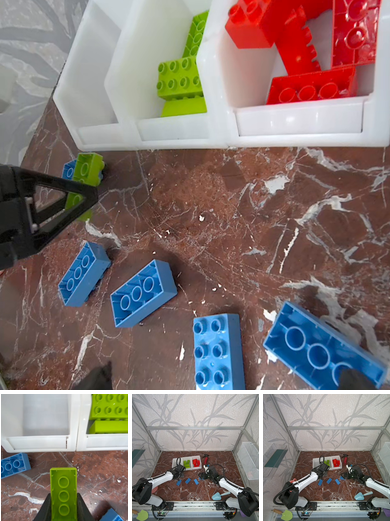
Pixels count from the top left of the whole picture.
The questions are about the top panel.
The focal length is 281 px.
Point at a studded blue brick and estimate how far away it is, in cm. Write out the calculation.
Pixel: (220, 366)
Opposite edges: (195, 367), (243, 366)
Apparent size = √((243 − 195)² + (367 − 366)²) = 48 px
True size ≈ 3.6 cm
Distance = focal length × true size / apparent size = 281 × 3.6 / 48 = 21.1 cm
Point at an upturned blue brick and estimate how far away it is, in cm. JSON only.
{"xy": [324, 349], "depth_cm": 17.1}
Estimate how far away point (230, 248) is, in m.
0.245
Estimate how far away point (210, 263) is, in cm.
25.2
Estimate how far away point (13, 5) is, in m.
0.549
